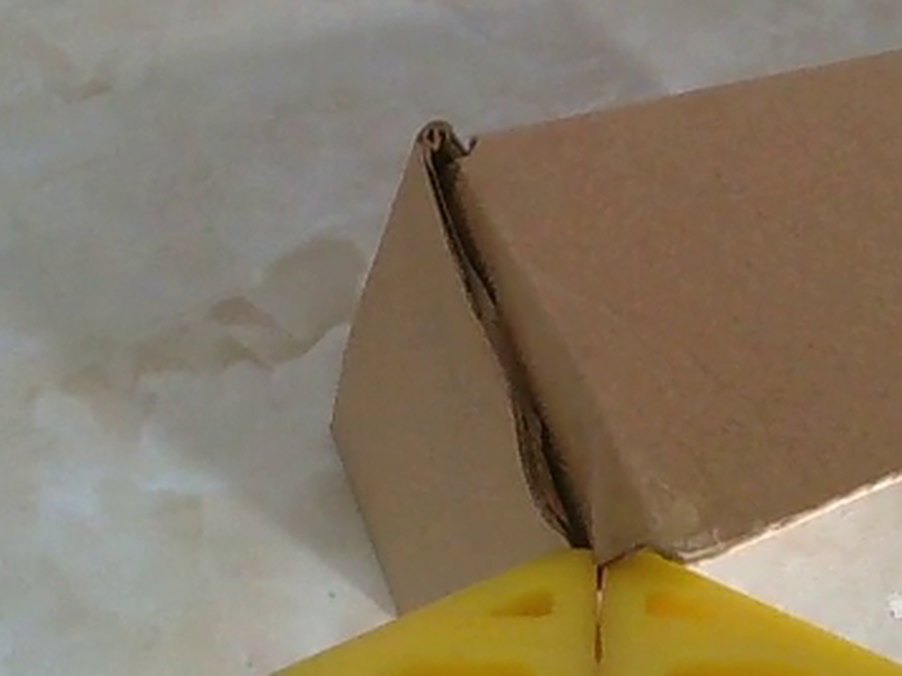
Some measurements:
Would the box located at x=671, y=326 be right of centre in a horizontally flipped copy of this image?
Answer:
no
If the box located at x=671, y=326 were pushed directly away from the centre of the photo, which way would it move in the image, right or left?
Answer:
right
